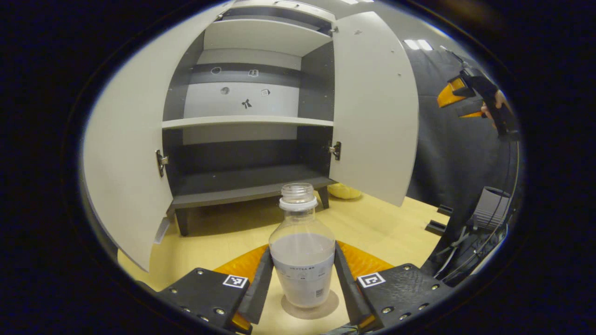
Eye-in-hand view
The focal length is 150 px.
Out of point <409, 187> and point <300, 137>, closest to the camera is point <300, 137>.
The camera depth at point <174, 201> is 272mm.
Measured from the camera, point <389, 137> is 292mm away.
Of point <273, 240> and point <242, 232>, the lower depth value goes to point <273, 240>.
The camera is separated from point <271, 187> by 412mm.
In the real scene, point <300, 137> and point <409, 187> are separated by 1068mm, point to point.
